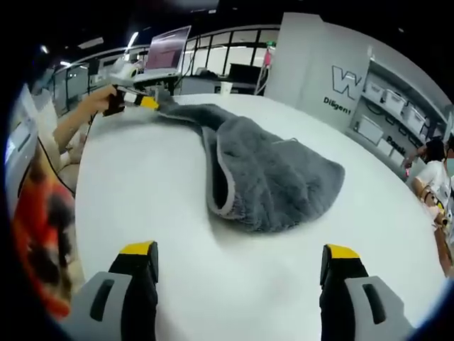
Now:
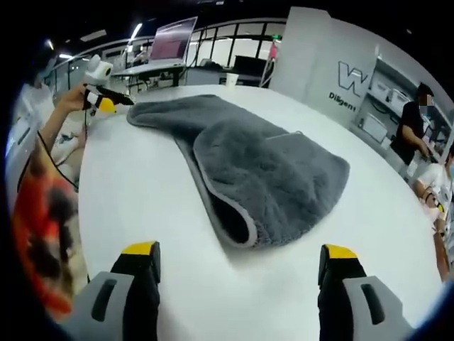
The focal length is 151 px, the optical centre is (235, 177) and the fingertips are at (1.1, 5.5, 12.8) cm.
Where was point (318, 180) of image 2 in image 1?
[311, 186]
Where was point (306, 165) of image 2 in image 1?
[300, 171]
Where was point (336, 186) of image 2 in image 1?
[331, 190]
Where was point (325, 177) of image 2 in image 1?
[320, 181]
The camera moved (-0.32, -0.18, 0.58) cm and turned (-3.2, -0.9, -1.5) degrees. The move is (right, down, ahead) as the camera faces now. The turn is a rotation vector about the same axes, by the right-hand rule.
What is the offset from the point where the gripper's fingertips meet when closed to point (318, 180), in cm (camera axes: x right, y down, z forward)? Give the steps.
Same point in image 1: (311, 186)
Lens distortion: too large to triangulate
Estimated depth ≈ 22.8 cm
Right of the camera ≈ 14.1 cm
Down from the camera ≈ 0.5 cm
Offset = (right, down, depth) − fingertips = (14.1, 0.5, 22.8) − (1.1, 5.5, 12.8) = (13.0, -5.0, 10.0) cm
Between the fingers? no
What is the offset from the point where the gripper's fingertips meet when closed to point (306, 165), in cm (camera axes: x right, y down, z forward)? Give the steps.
Same point in image 1: (300, 171)
Lens distortion: small
Corrected for the turn = (300, 171) rotated by (3.2, 0.9, 1.5) degrees = (303, 164)
Parallax in x = 303 − 306 = -3 px, too small to triangulate
Estimated depth ≈ 25.6 cm
Right of the camera ≈ 13.1 cm
Down from the camera ≈ -2.2 cm
Offset = (right, down, depth) − fingertips = (13.1, -2.2, 25.6) − (1.1, 5.5, 12.8) = (12.0, -7.7, 12.8) cm
Between the fingers? no
